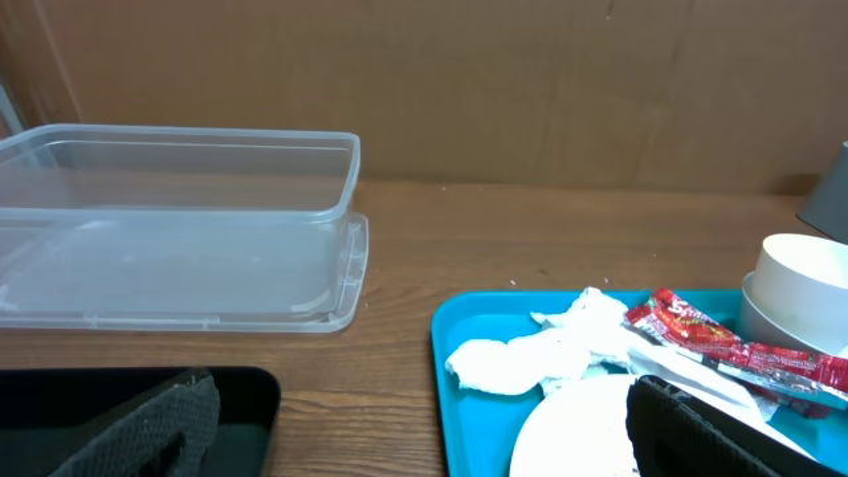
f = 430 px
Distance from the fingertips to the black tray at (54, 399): 27 cm.
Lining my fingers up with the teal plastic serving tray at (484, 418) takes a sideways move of 4 cm to the right.
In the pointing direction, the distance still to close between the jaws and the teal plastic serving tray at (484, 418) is 13 cm.
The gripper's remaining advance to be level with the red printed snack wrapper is 14 cm.
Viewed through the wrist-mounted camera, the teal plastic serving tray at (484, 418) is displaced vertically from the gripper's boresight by 16 cm down.
